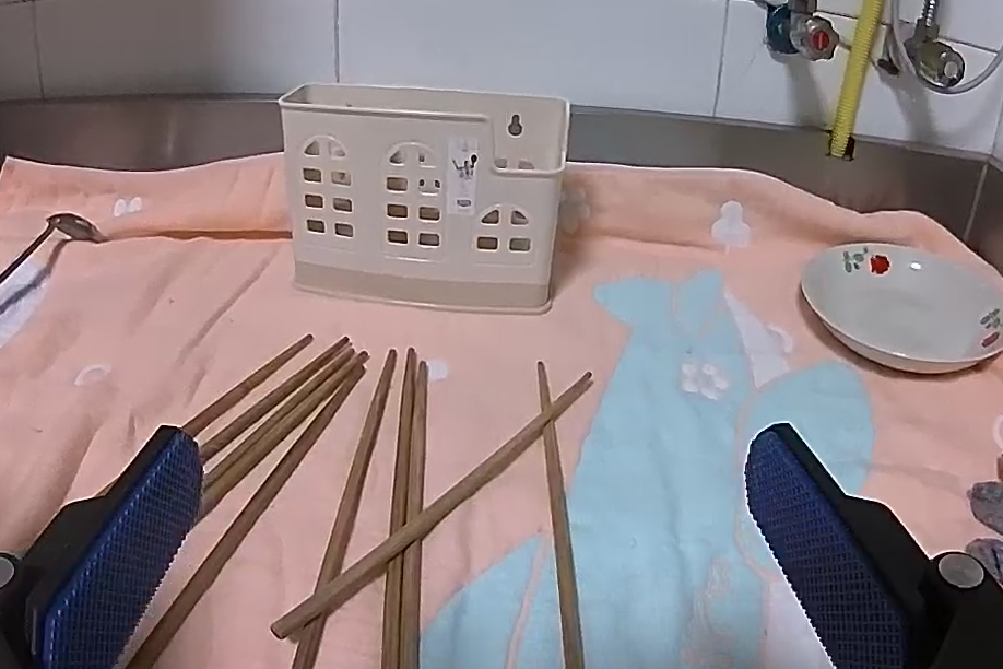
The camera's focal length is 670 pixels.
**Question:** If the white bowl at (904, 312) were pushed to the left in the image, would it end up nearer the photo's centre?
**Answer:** yes

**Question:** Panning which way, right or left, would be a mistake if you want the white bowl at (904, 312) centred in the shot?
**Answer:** left

